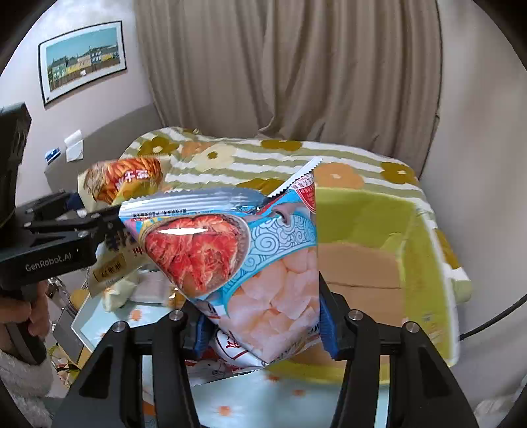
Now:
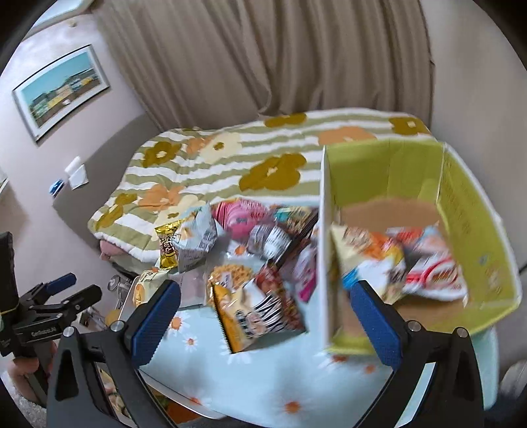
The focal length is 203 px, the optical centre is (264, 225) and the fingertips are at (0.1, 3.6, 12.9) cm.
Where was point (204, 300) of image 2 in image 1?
[164, 300]
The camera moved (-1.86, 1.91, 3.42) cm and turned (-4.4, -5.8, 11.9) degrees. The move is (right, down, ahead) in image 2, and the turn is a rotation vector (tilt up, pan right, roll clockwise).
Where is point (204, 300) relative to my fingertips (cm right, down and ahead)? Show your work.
Same point in image 1: (164, 300)
Lens distortion: too large to triangulate
Depth by eye ≈ 31.5 cm
Right of the camera ≈ -10.1 cm
Down from the camera ≈ 12.6 cm
Offset = (right, down, depth) - fingertips = (-10.1, 12.6, 31.5) - (0.1, 3.6, 12.9) = (-10.2, 9.0, 18.6) cm
Between the fingers? no
